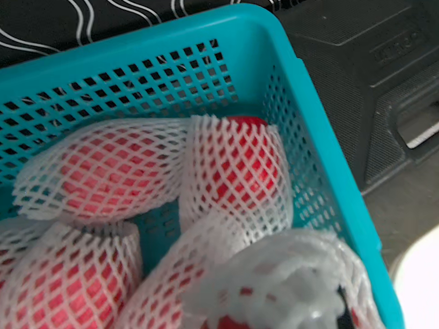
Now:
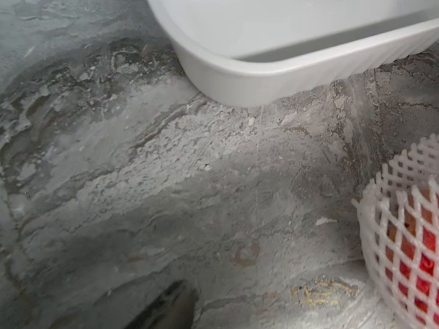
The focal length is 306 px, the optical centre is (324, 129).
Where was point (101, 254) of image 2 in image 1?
out of view
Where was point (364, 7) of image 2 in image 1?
out of view
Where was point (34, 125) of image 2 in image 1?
out of view
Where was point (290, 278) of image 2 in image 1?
out of view
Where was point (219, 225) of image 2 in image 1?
out of view
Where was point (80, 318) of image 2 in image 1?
out of view
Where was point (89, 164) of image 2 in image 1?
out of view
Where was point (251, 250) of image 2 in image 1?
out of view
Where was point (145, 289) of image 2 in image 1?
out of view
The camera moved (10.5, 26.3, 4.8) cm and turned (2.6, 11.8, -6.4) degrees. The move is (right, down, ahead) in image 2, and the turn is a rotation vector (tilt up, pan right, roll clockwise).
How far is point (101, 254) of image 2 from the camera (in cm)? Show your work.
Match in image 1: out of view, so can't triangulate
Depth ≈ 15.4 cm
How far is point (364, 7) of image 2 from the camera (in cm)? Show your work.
Match in image 1: out of view, so can't triangulate
Depth ≈ 27.3 cm
